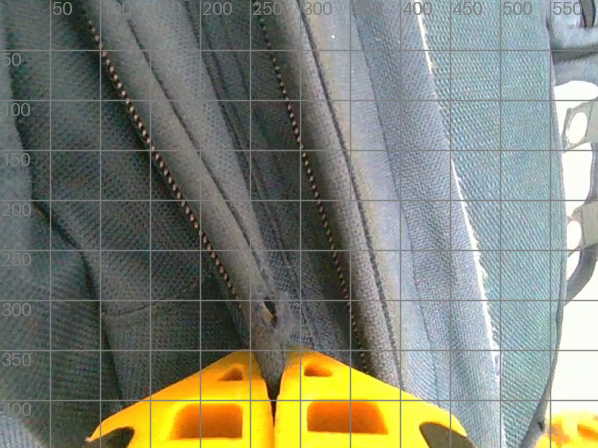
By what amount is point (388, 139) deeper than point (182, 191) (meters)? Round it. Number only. 0.02
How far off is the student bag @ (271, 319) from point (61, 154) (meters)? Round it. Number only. 0.05
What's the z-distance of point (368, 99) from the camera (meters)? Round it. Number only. 0.09
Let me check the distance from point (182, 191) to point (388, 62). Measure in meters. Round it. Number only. 0.05
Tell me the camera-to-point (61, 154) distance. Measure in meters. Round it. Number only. 0.08
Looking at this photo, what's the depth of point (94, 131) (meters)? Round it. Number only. 0.08
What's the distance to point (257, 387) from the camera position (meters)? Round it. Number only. 0.08
